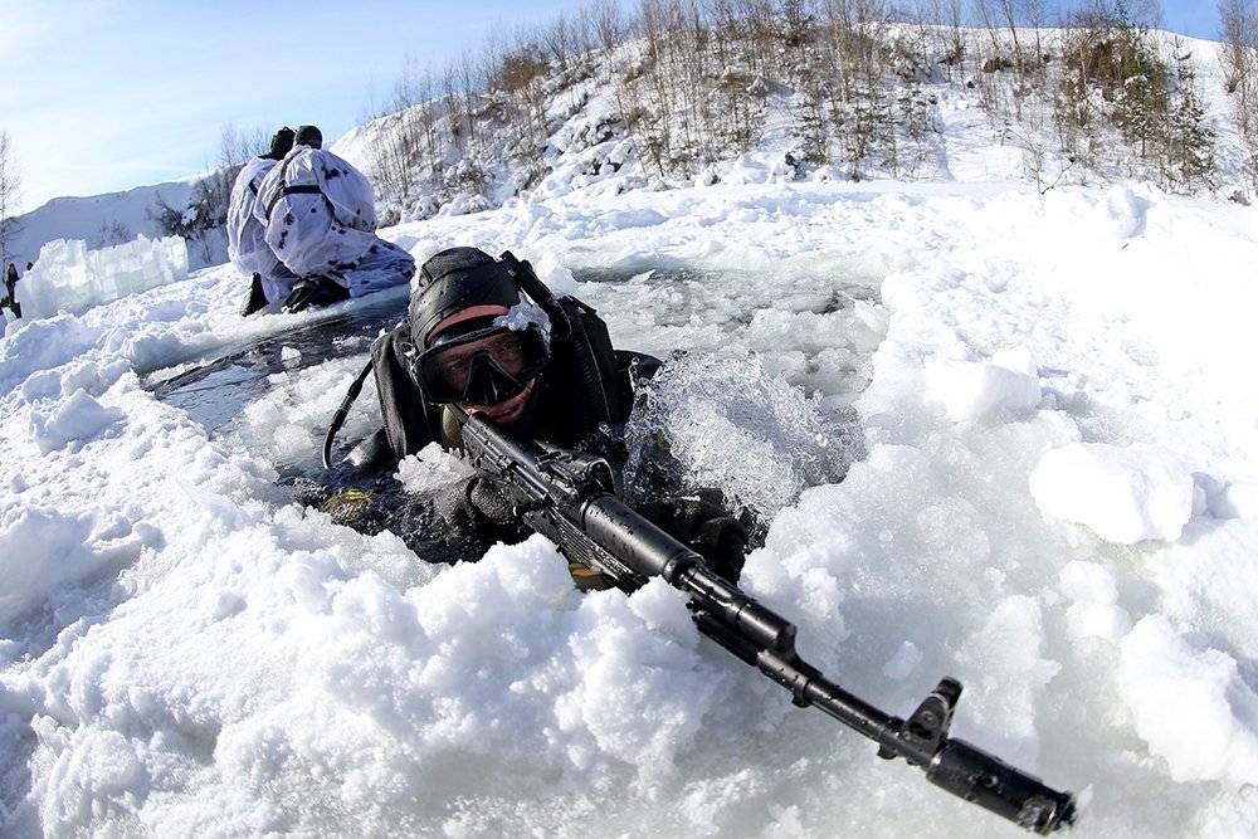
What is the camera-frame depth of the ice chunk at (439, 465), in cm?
375.4
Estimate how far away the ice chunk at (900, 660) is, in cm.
190.2
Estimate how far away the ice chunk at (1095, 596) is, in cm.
204.3
